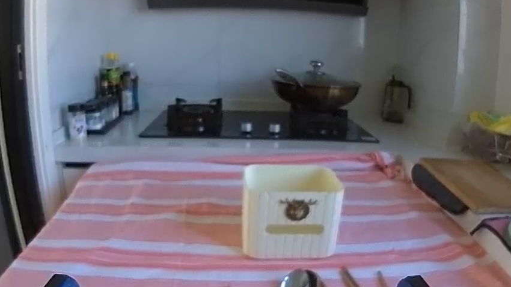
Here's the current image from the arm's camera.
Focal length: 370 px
> Teleop here, how wide is the cream utensil box at pixel (291, 204) so I can set the jaws?
6.3 in.
> Which is the closer of the two, the wooden cutting board at pixel (475, 182) or the cream utensil box at pixel (291, 204)?
The cream utensil box.
